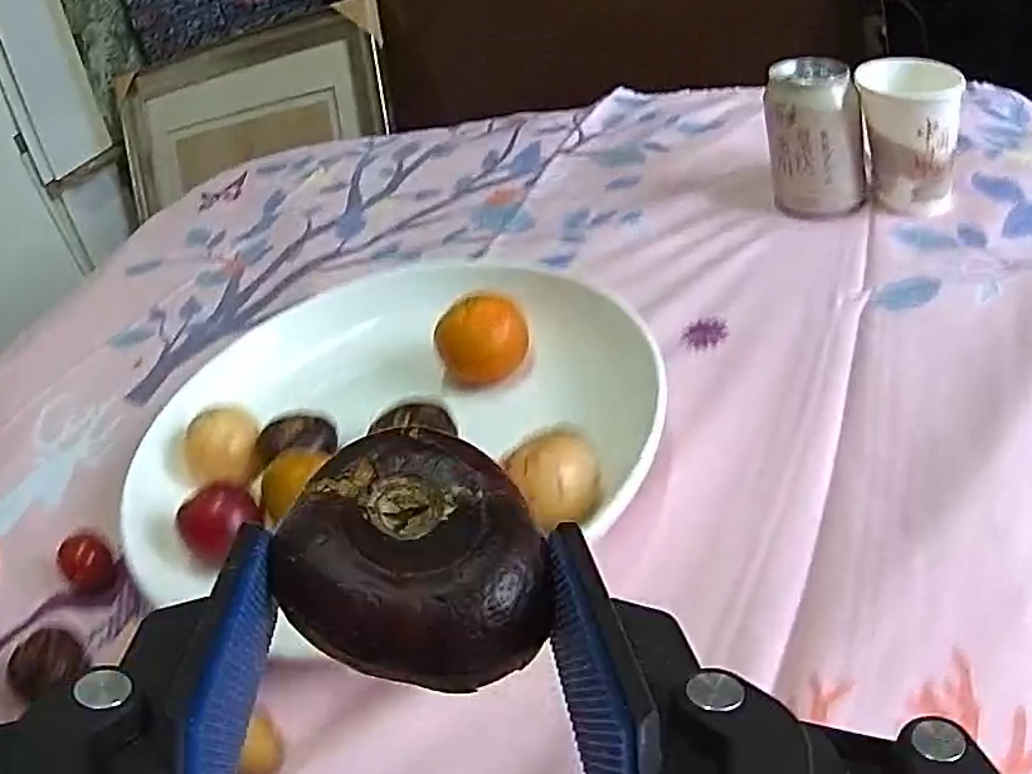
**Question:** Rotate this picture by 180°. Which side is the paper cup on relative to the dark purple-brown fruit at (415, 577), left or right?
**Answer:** left

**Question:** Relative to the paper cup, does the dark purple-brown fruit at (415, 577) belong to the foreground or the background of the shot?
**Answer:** the foreground

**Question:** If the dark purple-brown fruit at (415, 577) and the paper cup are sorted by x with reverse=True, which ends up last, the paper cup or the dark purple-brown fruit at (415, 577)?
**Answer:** the dark purple-brown fruit

